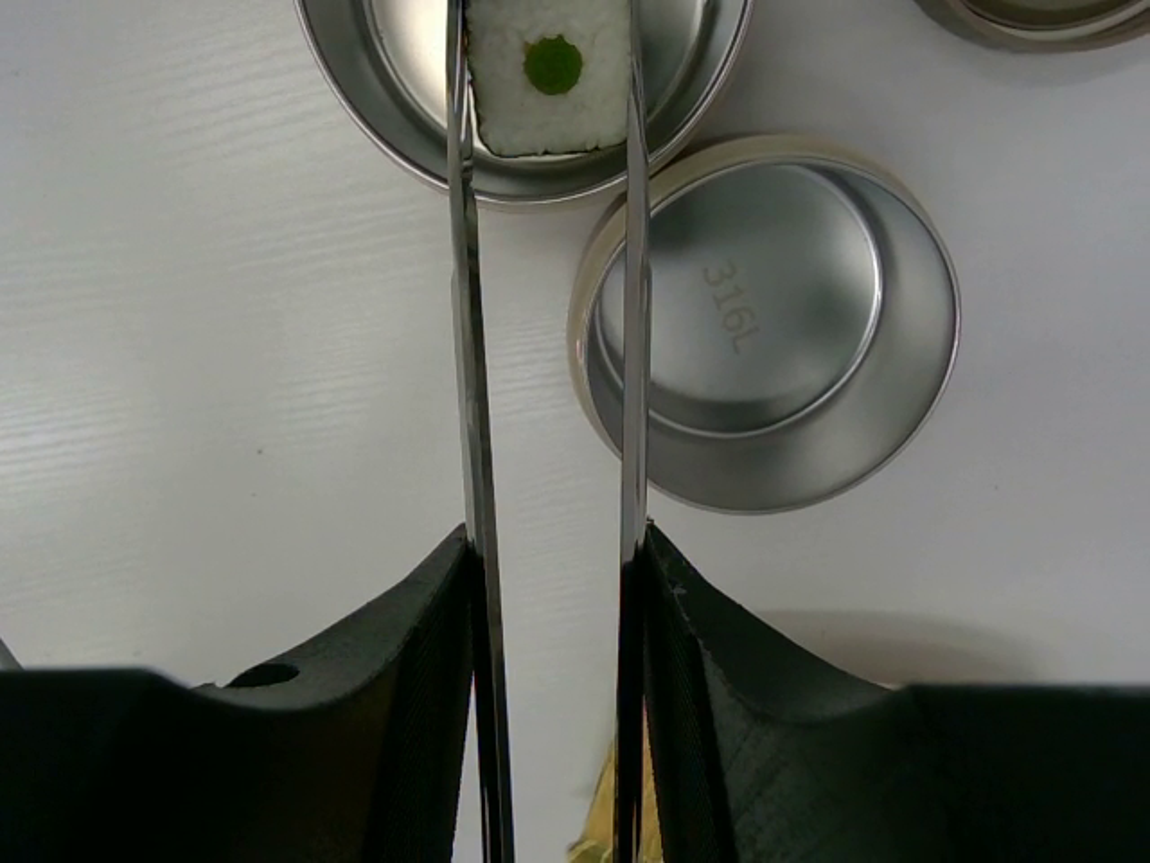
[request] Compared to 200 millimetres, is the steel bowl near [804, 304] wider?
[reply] No.
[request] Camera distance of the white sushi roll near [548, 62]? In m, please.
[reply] 0.168 metres.
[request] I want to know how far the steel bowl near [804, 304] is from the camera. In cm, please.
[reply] 24.4 centimetres.
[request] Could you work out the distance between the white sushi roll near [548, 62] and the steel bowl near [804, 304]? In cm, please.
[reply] 12.3 centimetres.
